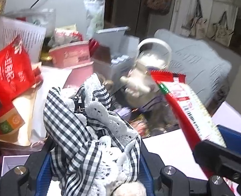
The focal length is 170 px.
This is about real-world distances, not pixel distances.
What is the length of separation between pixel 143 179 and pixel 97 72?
16.08 inches

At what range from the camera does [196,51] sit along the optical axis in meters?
0.631

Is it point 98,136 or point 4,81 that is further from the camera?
point 4,81

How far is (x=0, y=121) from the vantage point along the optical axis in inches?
7.63

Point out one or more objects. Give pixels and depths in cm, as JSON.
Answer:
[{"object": "packet", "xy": [187, 108], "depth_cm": 12.7}]

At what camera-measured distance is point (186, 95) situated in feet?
0.457

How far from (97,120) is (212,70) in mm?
540

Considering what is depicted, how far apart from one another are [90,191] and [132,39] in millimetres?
586

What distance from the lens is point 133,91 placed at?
433 millimetres

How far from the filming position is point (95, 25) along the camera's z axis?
0.492m

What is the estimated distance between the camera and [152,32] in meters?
2.259

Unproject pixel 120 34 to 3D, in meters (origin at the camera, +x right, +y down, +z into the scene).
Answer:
(0.004, -0.224, 0.571)

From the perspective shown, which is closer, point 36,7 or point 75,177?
point 75,177

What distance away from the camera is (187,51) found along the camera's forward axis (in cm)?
66.6

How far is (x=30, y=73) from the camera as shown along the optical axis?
0.278m

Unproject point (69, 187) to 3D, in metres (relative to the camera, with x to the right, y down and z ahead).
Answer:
(-0.027, 0.051, 0.083)

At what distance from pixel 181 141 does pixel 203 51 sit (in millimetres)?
457

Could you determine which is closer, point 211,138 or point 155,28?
point 211,138
